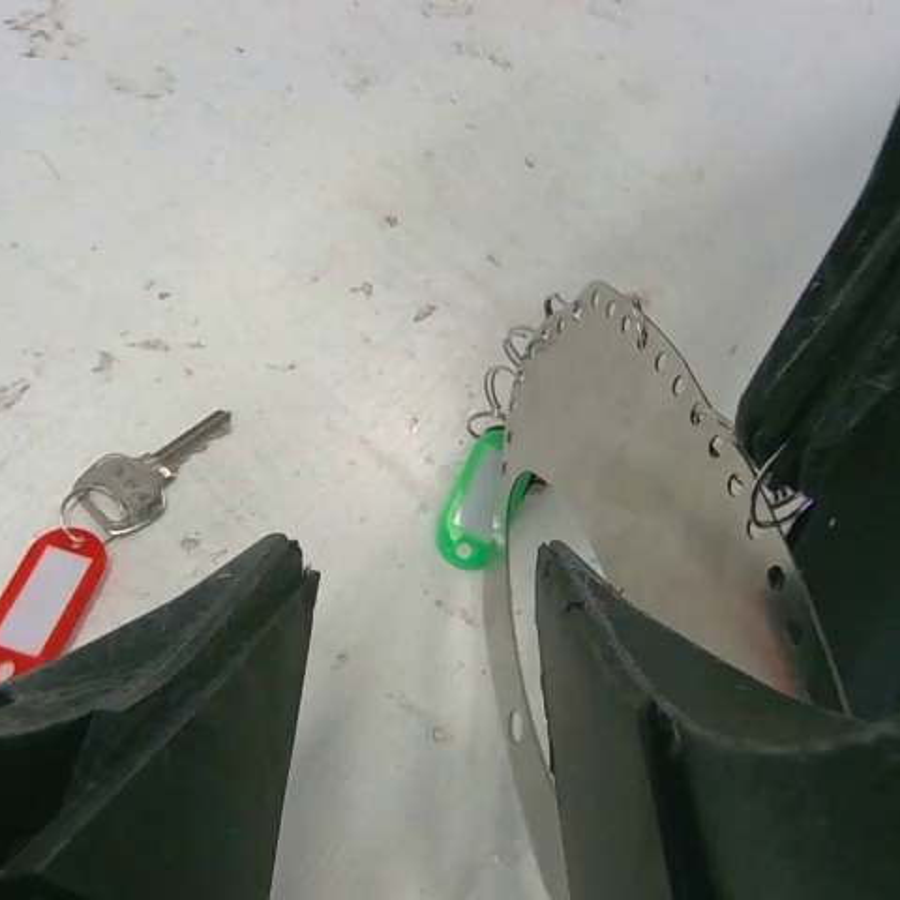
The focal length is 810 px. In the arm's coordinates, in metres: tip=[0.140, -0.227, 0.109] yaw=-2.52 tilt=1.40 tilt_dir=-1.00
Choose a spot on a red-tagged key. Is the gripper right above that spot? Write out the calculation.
Red-tagged key: pixel (27, 632)
Spot straight below the gripper: (333, 680)
Offset right in the image ≈ -0.083 m
Offset up in the image ≈ 0.006 m
Image right, in the arm's axes = (cos(yaw), sin(yaw)) = (cos(-2.52), sin(-2.52)) = (-0.813, -0.582)
Image up, in the arm's axes = (-sin(yaw), cos(yaw)) = (0.582, -0.813)
Move = offset right · image right + offset up · image up = -0.083 · (-0.813, -0.582) + 0.006 · (0.582, -0.813) = (0.071, 0.043) m
Goal = tip + move = (0.140, -0.227) + (0.071, 0.043) = (0.211, -0.184) m
Distance to move = √(0.071² + 0.043²) = 0.083 m
Lined up (within 0.02 m)? 0.083 ≥ 0.02, so no
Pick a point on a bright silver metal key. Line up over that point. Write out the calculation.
Bright silver metal key: pixel (126, 479)
Spot straight below the gripper: (333, 680)
Offset right in the image ≈ -0.067 m
Offset up in the image ≈ 0.056 m
Image right, in the arm's axes = (cos(yaw), sin(yaw)) = (cos(-2.52), sin(-2.52)) = (-0.813, -0.582)
Image up, in the arm's axes = (-sin(yaw), cos(yaw)) = (0.582, -0.813)
Move = offset right · image right + offset up · image up = -0.067 · (-0.813, -0.582) + 0.056 · (0.582, -0.813) = (0.087, -0.007) m
Goal = tip + move = (0.140, -0.227) + (0.087, -0.007) = (0.227, -0.234) m
Distance to move = √(0.087² + (-0.007)²) = 0.087 m
Lined up to begin with (within 0.02 m)? 0.087 ≥ 0.02, so no
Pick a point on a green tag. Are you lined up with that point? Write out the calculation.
Green tag: pixel (475, 520)
Spot straight below the gripper: (333, 680)
Offset right in the image ≈ 0.043 m
Offset up in the image ≈ 0.054 m
Image right, in the arm's axes = (cos(yaw), sin(yaw)) = (cos(-2.52), sin(-2.52)) = (-0.813, -0.582)
Image up, in the arm's axes = (-sin(yaw), cos(yaw)) = (0.582, -0.813)
Move = offset right · image right + offset up · image up = 0.043 · (-0.813, -0.582) + 0.054 · (0.582, -0.813) = (-0.004, -0.069) m
Goal = tip + move = (0.140, -0.227) + (-0.004, -0.069) = (0.136, -0.296) m
Distance to move = √((-0.004)² + (-0.069)²) = 0.069 m
Lined up (within 0.02 m)? 0.069 ≥ 0.02, so no
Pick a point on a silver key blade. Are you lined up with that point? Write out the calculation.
Silver key blade: pixel (203, 432)
Spot straight below the gripper: (333, 680)
Offset right in the image ≈ -0.047 m
Offset up in the image ≈ 0.075 m
Image right, in the arm's axes = (cos(yaw), sin(yaw)) = (cos(-2.52), sin(-2.52)) = (-0.813, -0.582)
Image up, in the arm's axes = (-sin(yaw), cos(yaw)) = (0.582, -0.813)
Move = offset right · image right + offset up · image up = -0.047 · (-0.813, -0.582) + 0.075 · (0.582, -0.813) = (0.082, -0.034) m
Goal = tip + move = (0.140, -0.227) + (0.082, -0.034) = (0.222, -0.261) m
Distance to move = √(0.082² + (-0.034)²) = 0.089 m
Lined up (within 0.02 m)? 0.089 ≥ 0.02, so no
